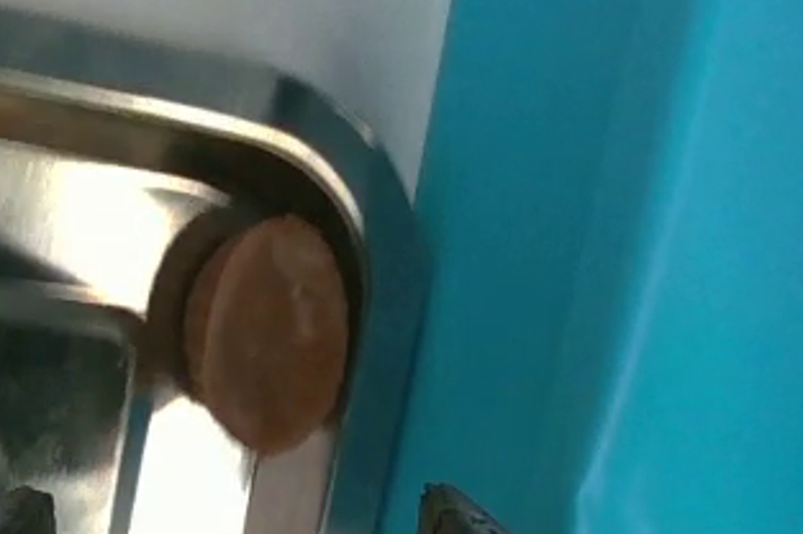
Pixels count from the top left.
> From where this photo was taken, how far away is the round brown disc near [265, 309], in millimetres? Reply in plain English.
The z-distance from the camera to the round brown disc near [265, 309] is 175 millimetres.
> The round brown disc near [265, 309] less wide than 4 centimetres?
Yes
